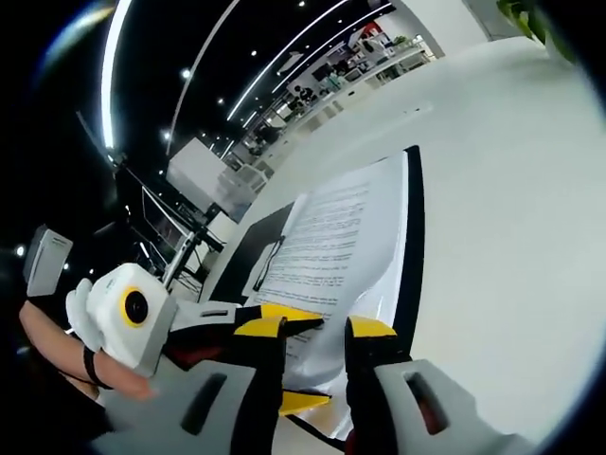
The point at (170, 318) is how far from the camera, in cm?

12.5 centimeters

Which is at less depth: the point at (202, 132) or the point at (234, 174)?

The point at (234, 174)

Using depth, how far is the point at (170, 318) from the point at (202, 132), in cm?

541.3 centimeters

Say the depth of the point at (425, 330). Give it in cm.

9.6 centimeters

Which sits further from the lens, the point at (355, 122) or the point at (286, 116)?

The point at (286, 116)

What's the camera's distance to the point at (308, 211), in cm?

30.5 centimeters

